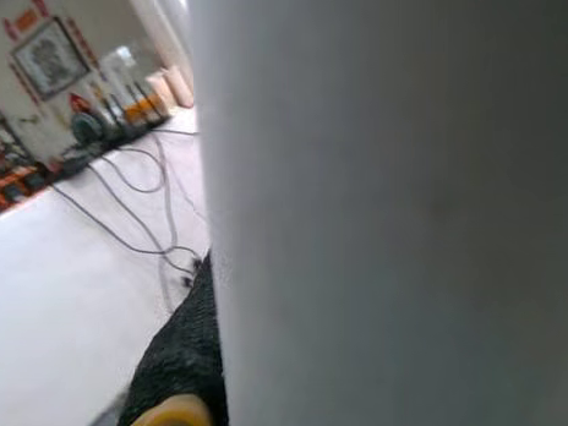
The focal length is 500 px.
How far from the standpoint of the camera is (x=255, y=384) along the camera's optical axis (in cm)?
6.5

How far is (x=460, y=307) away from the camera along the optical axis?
0.168 feet

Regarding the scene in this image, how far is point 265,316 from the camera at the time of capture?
60 mm

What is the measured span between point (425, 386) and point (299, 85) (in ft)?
0.118

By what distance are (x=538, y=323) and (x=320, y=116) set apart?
0.031 m

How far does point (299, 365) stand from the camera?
60 mm

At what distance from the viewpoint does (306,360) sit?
0.059 metres

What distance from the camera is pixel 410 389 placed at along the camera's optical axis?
5.6 cm

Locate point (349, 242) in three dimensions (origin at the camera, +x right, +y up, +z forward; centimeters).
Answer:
(0.7, -0.3, 5.2)

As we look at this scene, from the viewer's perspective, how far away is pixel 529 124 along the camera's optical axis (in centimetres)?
4.4

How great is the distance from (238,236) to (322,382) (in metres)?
0.020

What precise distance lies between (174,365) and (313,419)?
21 mm

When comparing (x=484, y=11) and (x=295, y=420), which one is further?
(x=295, y=420)

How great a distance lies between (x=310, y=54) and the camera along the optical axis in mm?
47

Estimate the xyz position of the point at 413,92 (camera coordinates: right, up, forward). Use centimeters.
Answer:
(1.2, 1.1, 4.5)

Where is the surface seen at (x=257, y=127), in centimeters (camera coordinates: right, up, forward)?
(-0.3, 0.9, 5.3)

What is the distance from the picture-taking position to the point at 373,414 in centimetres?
5.9
